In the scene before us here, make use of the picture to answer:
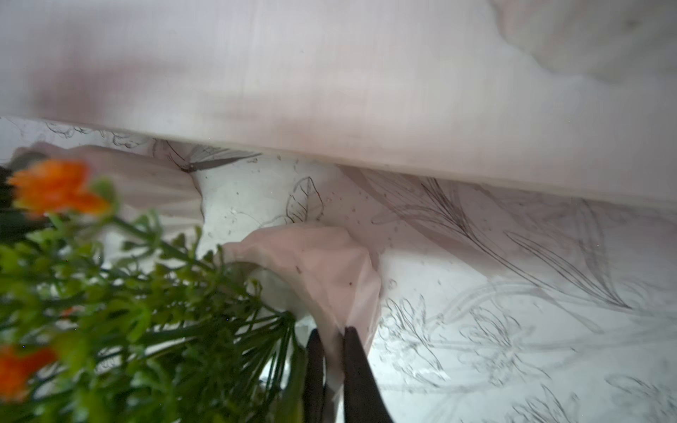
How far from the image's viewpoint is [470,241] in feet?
0.507

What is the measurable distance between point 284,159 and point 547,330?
20.2 centimetres

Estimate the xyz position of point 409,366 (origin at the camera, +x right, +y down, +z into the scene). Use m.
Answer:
(0.053, 0.101, 0.163)

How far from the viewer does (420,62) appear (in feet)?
0.332

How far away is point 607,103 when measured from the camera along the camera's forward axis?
8.6cm

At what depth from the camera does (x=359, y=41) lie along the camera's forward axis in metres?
0.108

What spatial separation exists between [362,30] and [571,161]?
9.7cm

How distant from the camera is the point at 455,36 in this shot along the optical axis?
3.86 inches

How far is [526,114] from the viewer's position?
0.092m

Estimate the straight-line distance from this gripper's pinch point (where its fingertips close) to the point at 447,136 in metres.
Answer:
0.091

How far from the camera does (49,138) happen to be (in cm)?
25.5

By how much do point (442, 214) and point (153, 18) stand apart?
207 mm

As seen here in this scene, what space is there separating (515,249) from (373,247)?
88 mm

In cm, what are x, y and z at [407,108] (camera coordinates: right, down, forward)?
(3.2, -4.0, 10.2)

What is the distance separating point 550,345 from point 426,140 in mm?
145

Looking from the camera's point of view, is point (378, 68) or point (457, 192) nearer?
point (378, 68)

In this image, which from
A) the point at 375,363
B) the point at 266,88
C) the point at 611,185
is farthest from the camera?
the point at 375,363

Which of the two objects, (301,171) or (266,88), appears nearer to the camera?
(266,88)

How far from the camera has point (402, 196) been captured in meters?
0.165

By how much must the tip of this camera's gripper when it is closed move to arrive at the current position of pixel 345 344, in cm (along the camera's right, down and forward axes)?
(0.4, -0.6, -1.1)

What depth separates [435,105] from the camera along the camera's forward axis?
10.0 cm

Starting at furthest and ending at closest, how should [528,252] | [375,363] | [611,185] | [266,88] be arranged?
1. [375,363]
2. [528,252]
3. [266,88]
4. [611,185]

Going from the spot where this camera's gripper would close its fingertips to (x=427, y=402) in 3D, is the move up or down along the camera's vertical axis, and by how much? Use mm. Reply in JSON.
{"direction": "down", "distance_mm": 71}

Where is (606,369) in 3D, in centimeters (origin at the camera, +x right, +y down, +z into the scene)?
(15.8, 8.7, 13.7)

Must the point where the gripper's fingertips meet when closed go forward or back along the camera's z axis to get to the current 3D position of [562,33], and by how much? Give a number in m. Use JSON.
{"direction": "back", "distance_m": 0.020}

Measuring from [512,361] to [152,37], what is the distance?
28.2 cm

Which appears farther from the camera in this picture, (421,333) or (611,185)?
(421,333)
